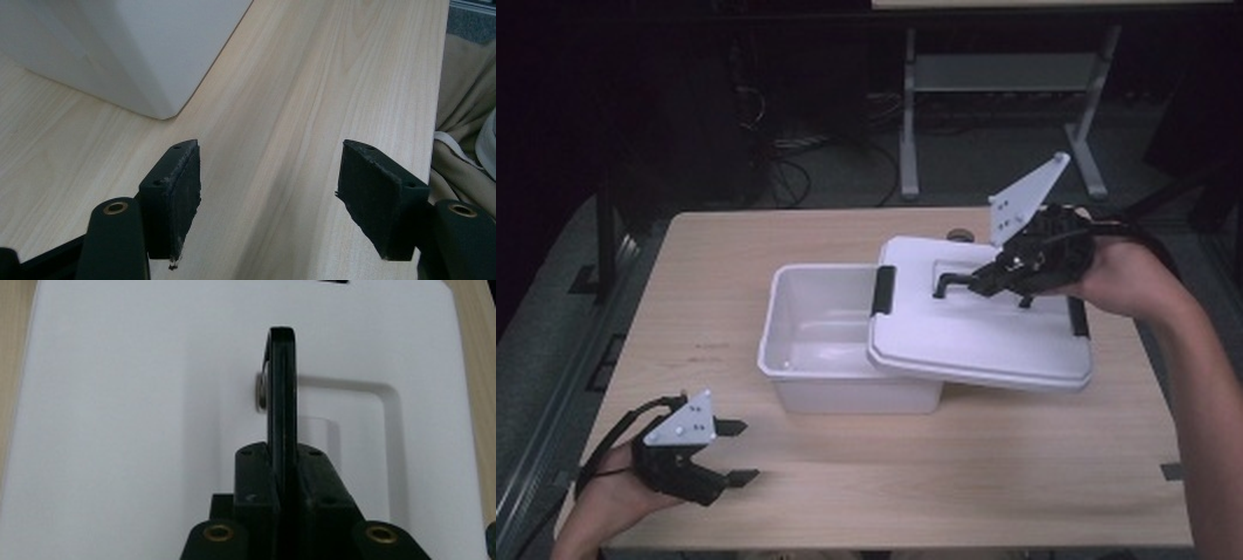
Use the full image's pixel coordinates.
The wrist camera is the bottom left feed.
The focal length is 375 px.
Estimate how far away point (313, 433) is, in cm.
14.9
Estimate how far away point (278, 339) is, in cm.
9.5
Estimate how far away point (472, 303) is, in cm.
47.2
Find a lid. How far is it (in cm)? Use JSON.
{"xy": [132, 411], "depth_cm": 12.4}
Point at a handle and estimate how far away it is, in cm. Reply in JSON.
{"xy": [282, 401], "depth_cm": 9.4}
